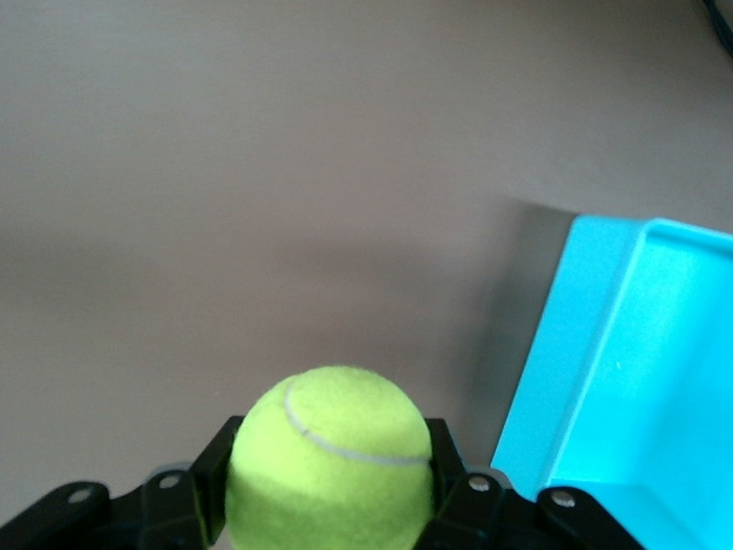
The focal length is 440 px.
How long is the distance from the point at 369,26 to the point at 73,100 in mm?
242

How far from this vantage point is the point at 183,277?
39.0cm

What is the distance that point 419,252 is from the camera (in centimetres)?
42.3

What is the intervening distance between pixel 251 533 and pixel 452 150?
1.170ft

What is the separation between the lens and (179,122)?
359 mm

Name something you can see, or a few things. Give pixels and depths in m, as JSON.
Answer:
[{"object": "ball", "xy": [333, 460], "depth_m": 0.119}]

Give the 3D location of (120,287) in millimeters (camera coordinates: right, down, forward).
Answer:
(-216, 9, 382)

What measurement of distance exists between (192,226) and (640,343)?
0.487 meters

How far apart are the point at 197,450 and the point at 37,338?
175 millimetres

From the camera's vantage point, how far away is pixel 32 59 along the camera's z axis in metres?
0.331

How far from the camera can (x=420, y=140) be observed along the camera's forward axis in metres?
0.397

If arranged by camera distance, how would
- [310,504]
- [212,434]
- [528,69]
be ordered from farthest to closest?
[212,434], [528,69], [310,504]

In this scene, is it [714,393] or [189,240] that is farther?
[714,393]

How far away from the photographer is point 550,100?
408 mm

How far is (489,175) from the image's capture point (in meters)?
0.416

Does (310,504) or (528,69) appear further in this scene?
(528,69)

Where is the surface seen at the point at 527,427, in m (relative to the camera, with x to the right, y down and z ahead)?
(0.160, 0.153, 0.446)

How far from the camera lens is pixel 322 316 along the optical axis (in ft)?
1.383
